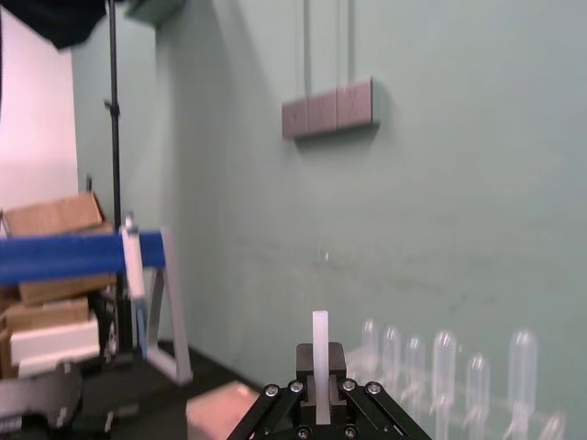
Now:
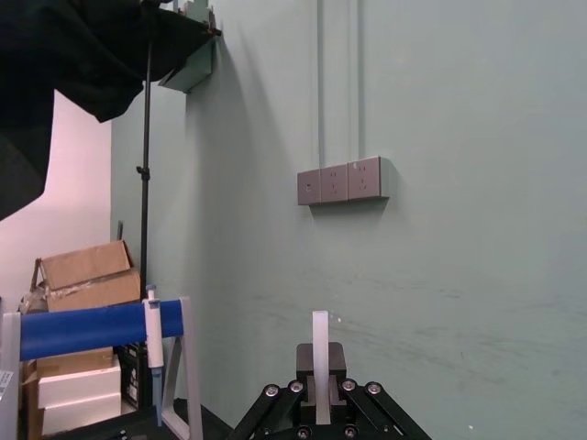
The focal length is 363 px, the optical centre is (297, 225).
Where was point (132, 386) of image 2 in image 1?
[111, 341]
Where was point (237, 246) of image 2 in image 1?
[216, 189]
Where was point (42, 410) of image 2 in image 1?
[16, 366]
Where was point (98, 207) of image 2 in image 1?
[63, 161]
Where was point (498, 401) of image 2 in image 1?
[489, 320]
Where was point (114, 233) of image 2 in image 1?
[82, 188]
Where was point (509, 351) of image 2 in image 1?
[502, 271]
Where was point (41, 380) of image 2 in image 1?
[13, 337]
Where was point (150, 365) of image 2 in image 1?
[131, 295]
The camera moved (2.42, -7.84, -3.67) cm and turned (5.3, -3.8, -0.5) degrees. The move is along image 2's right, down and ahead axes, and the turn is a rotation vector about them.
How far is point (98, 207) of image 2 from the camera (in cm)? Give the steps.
Same point in image 1: (63, 161)
Lens distortion: small
Corrected for the turn = (63, 161) rotated by (-5.3, 3.8, 0.5) degrees = (99, 195)
Shift in y = 195 - 207 = -12 px
Pixels from centre = 195 - 225 = -30 px
Depth = (focal length × move down - pixels from centre × move ahead) / shift = (363 × (-7.84) - (-30) × (-3.67)) / (-12) = (-2845.92 - 110.1) / (-12) = -2956.02 / (-12) = 246.3 cm
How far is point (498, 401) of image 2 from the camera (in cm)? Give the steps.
Same point in image 1: (489, 320)
Lens distortion: small
Corrected for the turn = (489, 320) rotated by (-5.3, 3.8, 0.5) degrees = (526, 363)
Shift in y = 363 - 401 = -38 px
Pixels from centre = 363 - 225 = 138 px
Depth = (focal length × move down - pixels from centre × move ahead) / shift = (363 × (-7.84) - 138 × (-3.67)) / (-38) = (-2845.92 - (-506.46)) / (-38) = -2339.46 / (-38) = 61.6 cm
